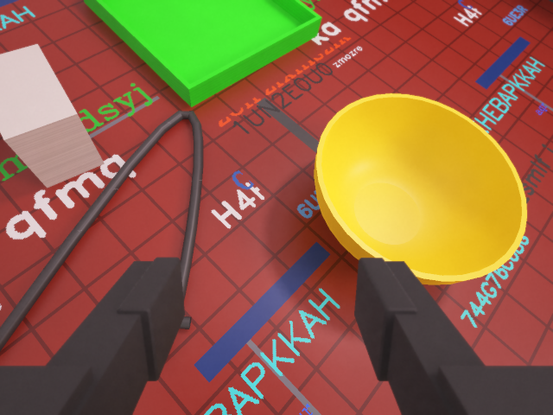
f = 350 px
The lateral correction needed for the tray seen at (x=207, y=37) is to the left.
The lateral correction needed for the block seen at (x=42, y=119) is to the left.
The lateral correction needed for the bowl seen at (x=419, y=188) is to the right.
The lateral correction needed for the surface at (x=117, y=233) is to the left.
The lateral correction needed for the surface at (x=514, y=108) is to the right.
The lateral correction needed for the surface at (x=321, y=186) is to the right.
